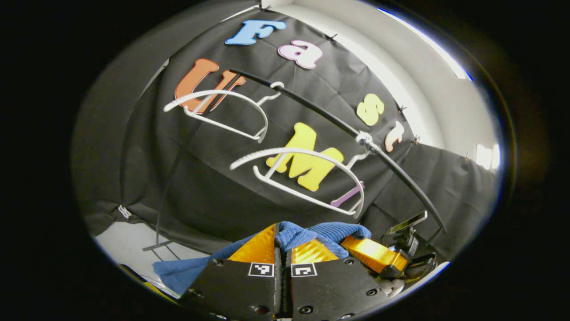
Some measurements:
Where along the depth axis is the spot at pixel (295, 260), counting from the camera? Its depth is about 7.5 cm.
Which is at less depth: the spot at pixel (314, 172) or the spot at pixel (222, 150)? The nearer one is the spot at pixel (222, 150).
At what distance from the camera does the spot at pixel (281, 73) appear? Roughly 55.4 cm.
